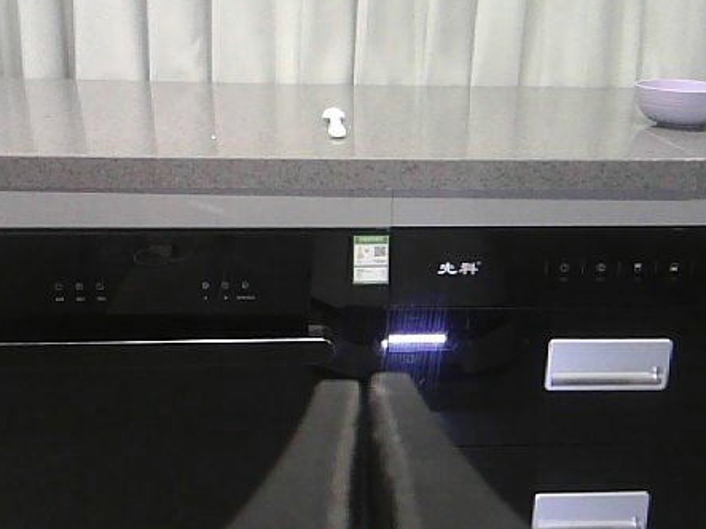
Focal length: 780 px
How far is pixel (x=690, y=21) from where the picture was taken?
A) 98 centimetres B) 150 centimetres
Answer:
B)
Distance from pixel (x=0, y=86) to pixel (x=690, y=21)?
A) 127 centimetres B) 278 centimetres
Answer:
A)
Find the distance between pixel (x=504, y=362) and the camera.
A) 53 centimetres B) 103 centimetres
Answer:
B)
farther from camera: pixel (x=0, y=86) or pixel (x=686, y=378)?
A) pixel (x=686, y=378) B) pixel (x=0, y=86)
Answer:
B)
